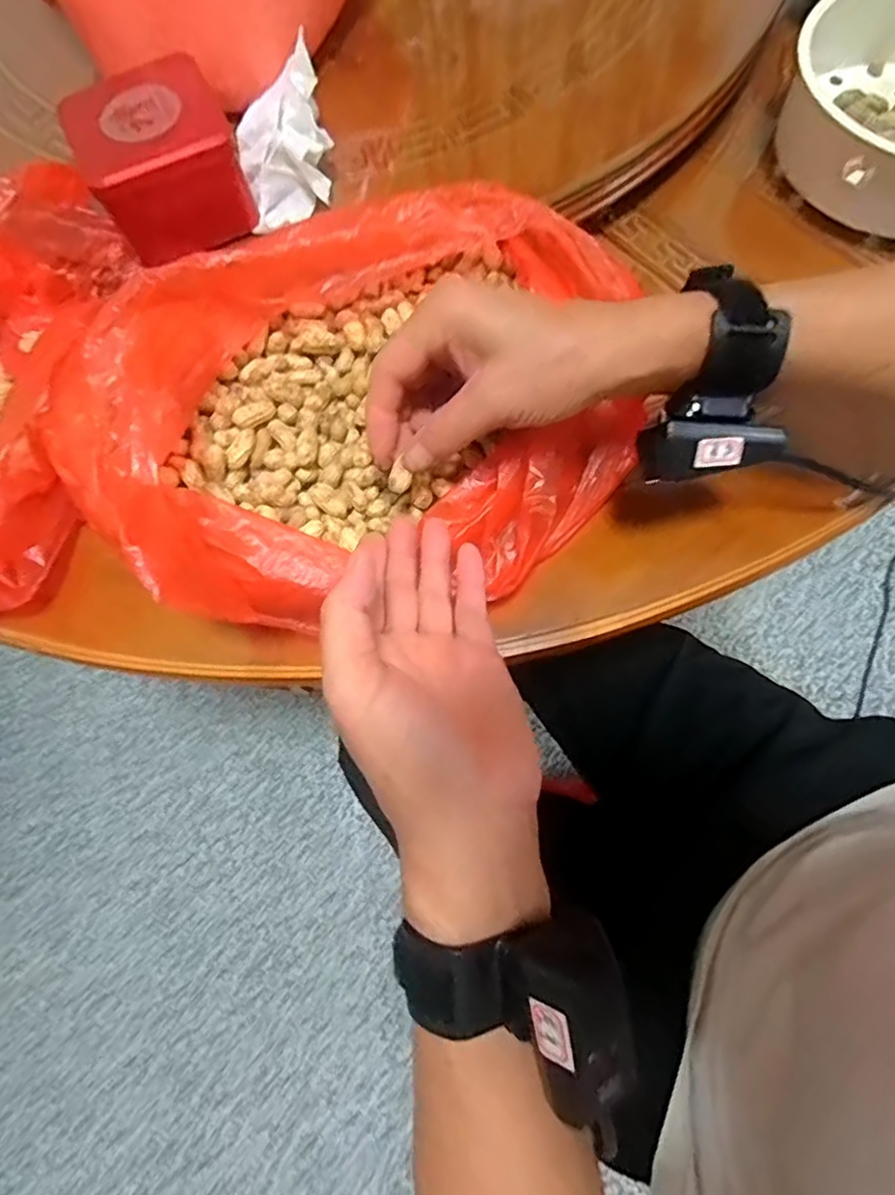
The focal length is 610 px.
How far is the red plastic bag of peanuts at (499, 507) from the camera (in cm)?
36.3
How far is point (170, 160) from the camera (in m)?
0.37
